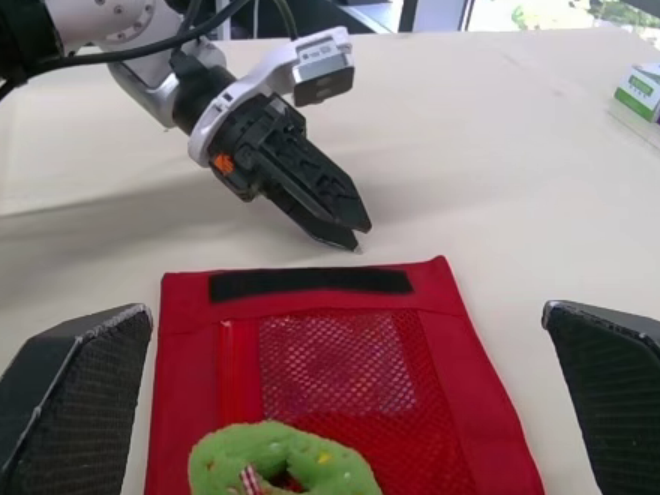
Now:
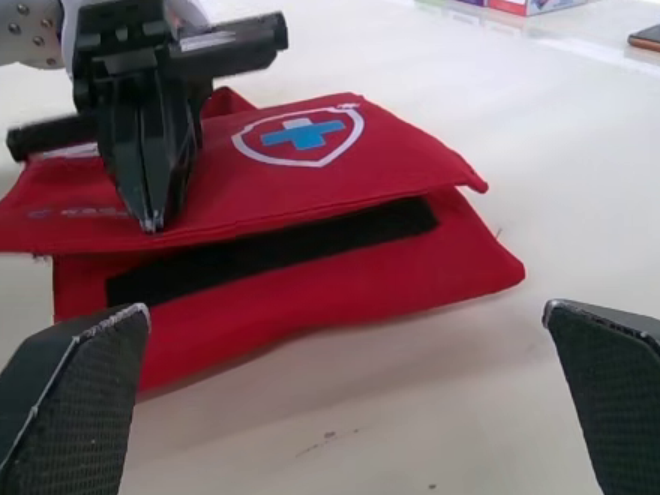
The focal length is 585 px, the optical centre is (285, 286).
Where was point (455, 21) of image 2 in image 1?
out of view
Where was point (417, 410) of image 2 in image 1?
out of view
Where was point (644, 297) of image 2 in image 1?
out of view
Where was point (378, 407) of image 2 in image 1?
out of view
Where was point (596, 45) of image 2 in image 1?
out of view
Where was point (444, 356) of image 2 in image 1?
out of view
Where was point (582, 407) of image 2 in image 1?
on the gripper
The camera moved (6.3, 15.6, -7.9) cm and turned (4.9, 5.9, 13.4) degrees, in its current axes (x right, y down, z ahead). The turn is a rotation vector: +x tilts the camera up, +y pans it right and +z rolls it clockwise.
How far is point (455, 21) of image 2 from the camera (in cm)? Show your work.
Match in image 1: out of view, so can't triangulate
Estimated depth ≈ 59.2 cm
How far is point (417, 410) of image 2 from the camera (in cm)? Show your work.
Match in image 1: out of view, so can't triangulate
Estimated depth ≈ 20.1 cm
